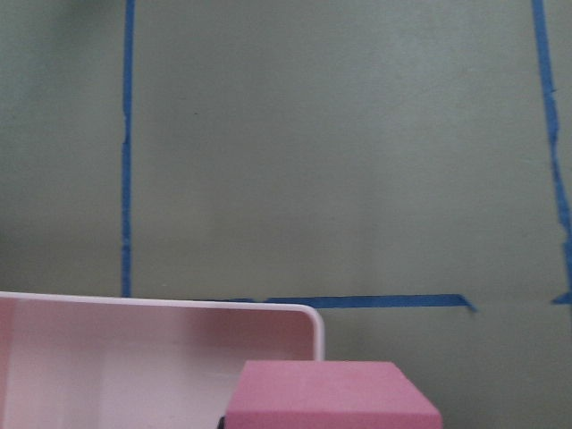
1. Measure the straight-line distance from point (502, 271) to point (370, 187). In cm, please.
About 13.3 cm.
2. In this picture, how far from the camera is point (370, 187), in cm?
About 37.8 cm.
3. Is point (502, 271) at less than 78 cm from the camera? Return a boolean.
True
